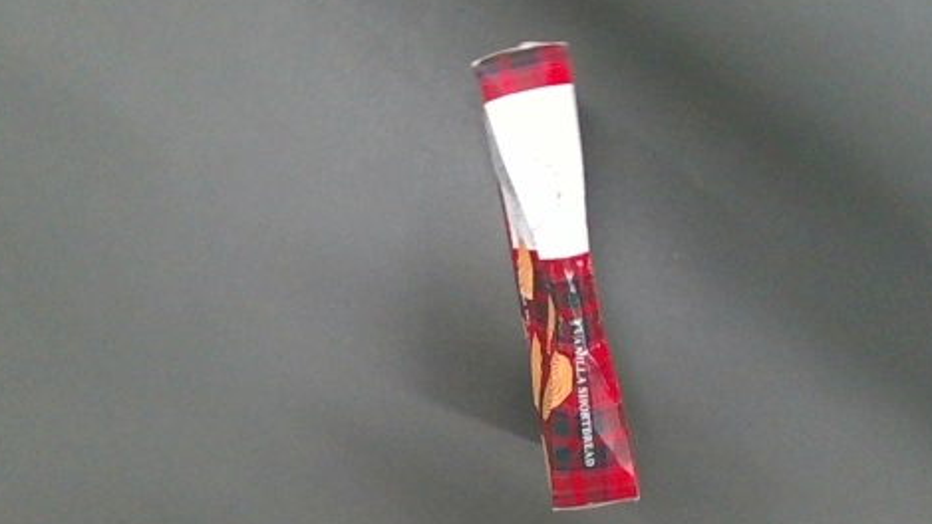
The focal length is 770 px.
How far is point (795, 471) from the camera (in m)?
0.461
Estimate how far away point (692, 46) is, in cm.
42.8
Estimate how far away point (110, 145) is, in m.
0.443
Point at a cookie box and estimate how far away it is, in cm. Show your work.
Location: (553, 276)
Edge pixels: (519, 47), (600, 504)
Size in pixels = sqrt((600 - 519)^2 + (504 - 47)^2) = 464 px
Real size: about 21.4 cm
Depth = focal length * real size / size in pixels = 770 * 21.4 / 464 = 35.5 cm
